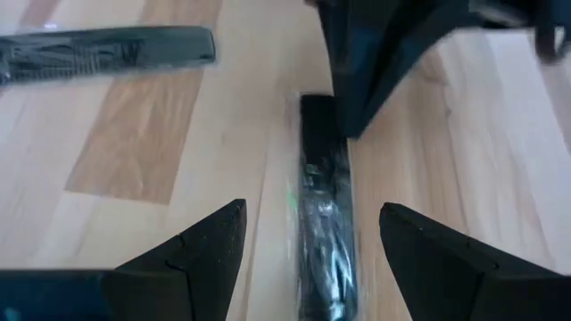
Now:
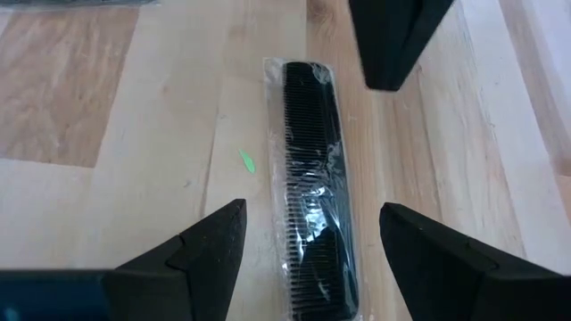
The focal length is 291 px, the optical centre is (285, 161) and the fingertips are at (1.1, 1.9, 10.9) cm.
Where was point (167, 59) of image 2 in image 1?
[225, 113]
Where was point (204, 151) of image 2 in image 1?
[255, 191]
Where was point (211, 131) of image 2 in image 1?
[260, 175]
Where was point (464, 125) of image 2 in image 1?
[494, 165]
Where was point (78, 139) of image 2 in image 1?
[156, 181]
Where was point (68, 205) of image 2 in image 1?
[149, 235]
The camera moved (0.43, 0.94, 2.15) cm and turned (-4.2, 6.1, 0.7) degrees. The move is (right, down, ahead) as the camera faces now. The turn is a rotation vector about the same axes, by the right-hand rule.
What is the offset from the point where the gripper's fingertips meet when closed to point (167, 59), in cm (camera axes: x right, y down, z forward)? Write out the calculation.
In image 1: (225, 113)
Lens distortion: small
Without the rotation = (225, 113) rotated by (4.2, -6.1, -0.7) degrees = (190, 90)
Disparity in y = 90 − 59 = 31 px
Pixels from centre = 90 − 161 = -71 px
Depth = (focal length × move down − pixels from centre × move ahead) / disparity = (291 × 0.94 − (-71) × 2.15) / 31 = (273.54 − (-152.65)) / 31 = 426.19 / 31 = 13.7 cm
Right of the camera = (x − centre x) × depth / focal length = (167 − 285) × 13.7 / 291 = -5.6 cm
Down from the camera = (y − centre y) × depth / focal length = (59 − 161) × 13.7 / 291 = -4.8 cm
From the fingertips = (right, down, depth) − fingertips = (-5.6, -4.8, 13.7) − (1.1, 1.9, 10.9) = (-6.7, -6.7, 2.8) cm
Would the fingertips close on that exact spot? no
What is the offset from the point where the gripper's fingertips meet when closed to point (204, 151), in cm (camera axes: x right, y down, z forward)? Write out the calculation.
In image 1: (255, 191)
Lens distortion: small
Without the rotation = (255, 191) rotated by (4.2, -6.1, -0.7) degrees = (224, 170)
Disparity in x = 224 − 204 = 20 px
Pixels from centre = 224 − 285 = -61 px
Depth = (focal length × move right − pixels from centre × move ahead) / disparity = (291 × 0.43 − (-61) × 2.15) / 20 = (125.13 − (-131.15)) / 20 = 256.28 / 20 = 12.8 cm
Right of the camera = (x − centre x) × depth / focal length = (204 − 285) × 12.8 / 291 = -3.6 cm
Down from the camera = (y − centre y) × depth / focal length = (151 − 161) × 12.8 / 291 = -0.4 cm
From the fingertips = (right, down, depth) − fingertips = (-3.6, -0.4, 12.8) − (1.1, 1.9, 10.9) = (-4.7, -2.3, 1.9) cm
Would the fingertips close on that exact spot? no
